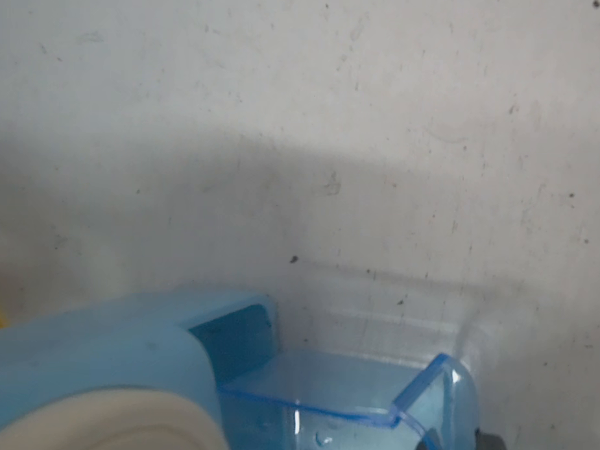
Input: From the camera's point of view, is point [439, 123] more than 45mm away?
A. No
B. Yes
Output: B.
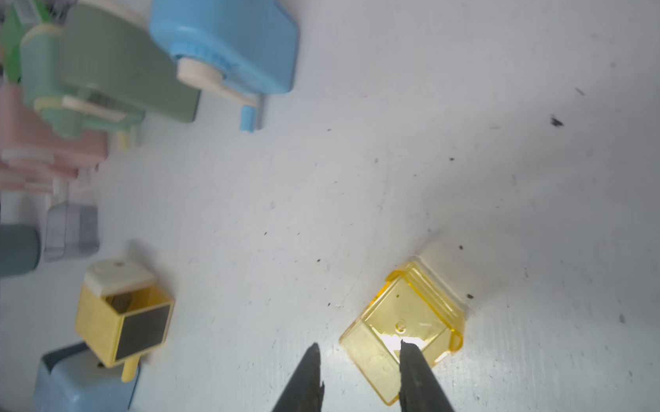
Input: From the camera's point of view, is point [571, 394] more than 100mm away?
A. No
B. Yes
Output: B.
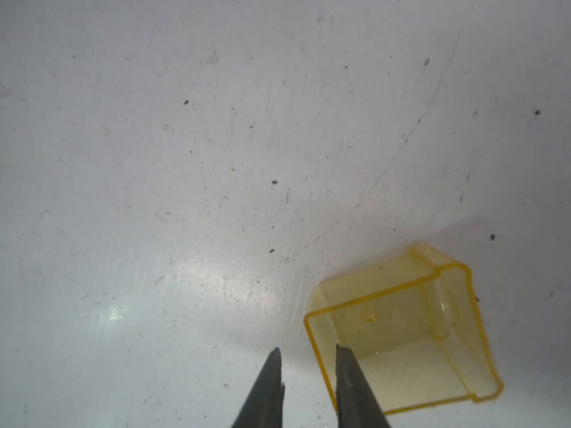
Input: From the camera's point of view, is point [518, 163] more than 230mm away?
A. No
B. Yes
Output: A.
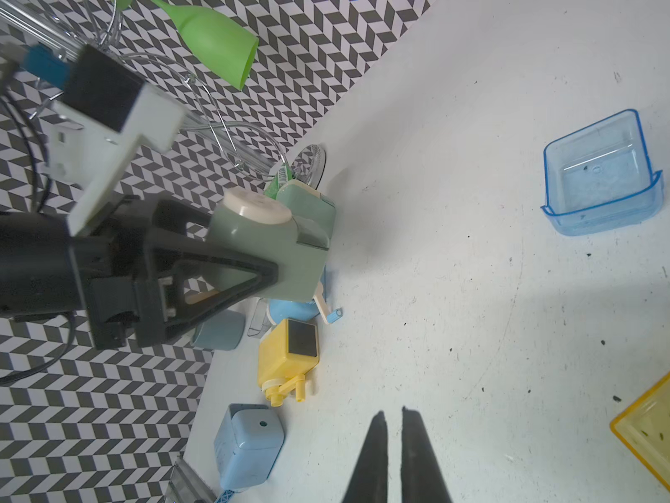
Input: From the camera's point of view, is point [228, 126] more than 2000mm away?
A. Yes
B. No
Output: B.
